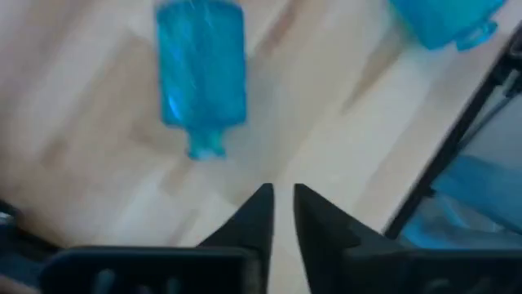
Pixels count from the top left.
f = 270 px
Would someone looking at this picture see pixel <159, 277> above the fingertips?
No.
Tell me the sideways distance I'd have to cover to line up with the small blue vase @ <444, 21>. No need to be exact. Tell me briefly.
From here, 153 mm right.
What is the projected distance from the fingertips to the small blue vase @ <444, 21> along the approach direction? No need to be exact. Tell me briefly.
Approximately 164 mm.
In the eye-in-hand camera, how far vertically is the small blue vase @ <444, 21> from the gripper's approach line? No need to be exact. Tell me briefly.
Just 83 mm up.
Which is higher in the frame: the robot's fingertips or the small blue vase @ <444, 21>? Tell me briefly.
The small blue vase @ <444, 21> is higher in the frame.
